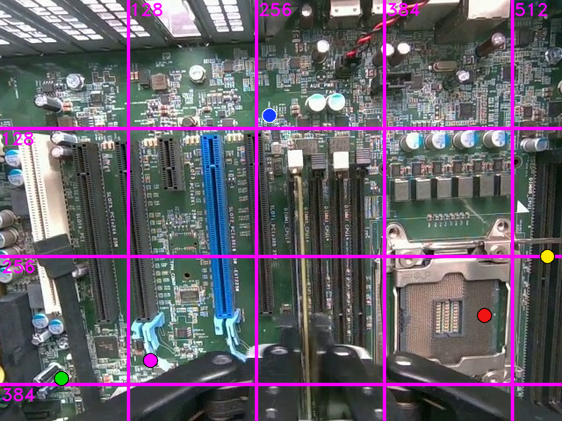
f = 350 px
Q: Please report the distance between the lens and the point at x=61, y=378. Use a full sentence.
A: From the lens, the point at x=61, y=378 is about 188 millimeters away.
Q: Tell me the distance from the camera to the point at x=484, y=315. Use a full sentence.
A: Along the camera's viewing axis, the point at x=484, y=315 is 181 millimeters out.
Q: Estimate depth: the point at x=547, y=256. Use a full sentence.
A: Seen from the camera, the point at x=547, y=256 lies at a depth of 174 millimeters.
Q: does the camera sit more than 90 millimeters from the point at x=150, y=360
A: Yes.
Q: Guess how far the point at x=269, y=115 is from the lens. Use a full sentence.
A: Measured from the camera, the point at x=269, y=115 is 168 millimeters away.
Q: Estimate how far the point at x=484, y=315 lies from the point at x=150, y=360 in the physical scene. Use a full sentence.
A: The real-world distance between the point at x=150, y=360 and the point at x=484, y=315 is approximately 173 millimeters.
